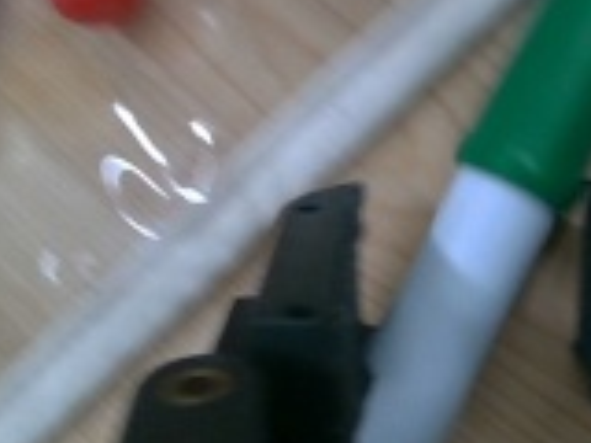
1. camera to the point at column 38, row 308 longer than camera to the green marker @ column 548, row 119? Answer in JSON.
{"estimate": true}
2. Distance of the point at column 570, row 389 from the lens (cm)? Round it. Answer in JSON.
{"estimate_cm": 11}
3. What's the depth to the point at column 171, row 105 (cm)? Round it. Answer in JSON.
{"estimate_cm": 13}
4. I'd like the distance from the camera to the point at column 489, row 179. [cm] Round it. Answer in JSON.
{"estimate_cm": 10}
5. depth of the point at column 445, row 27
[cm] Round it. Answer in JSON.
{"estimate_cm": 11}
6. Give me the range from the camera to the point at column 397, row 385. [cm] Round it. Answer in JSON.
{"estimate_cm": 10}
